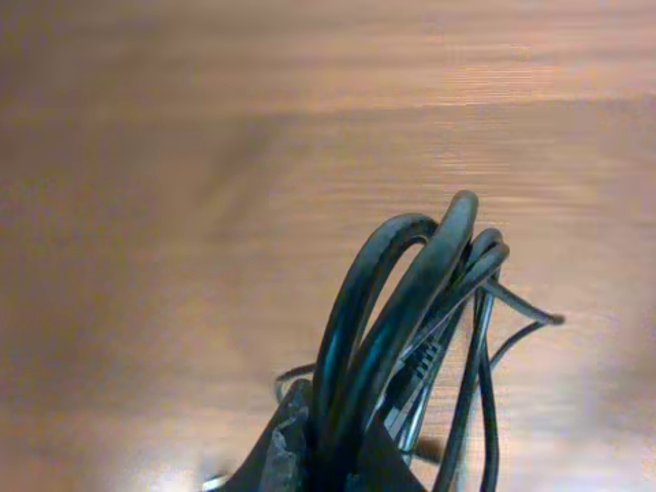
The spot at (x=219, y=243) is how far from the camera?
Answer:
Estimated at 0.408 m.
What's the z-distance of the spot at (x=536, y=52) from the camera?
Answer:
Depth: 0.378 m.
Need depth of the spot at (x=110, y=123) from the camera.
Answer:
0.436 m or so.
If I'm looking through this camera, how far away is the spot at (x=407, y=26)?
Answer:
About 0.397 m from the camera.
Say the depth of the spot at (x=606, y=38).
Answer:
Maybe 0.370 m.
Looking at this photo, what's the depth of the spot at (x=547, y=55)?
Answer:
Somewhere near 0.376 m.
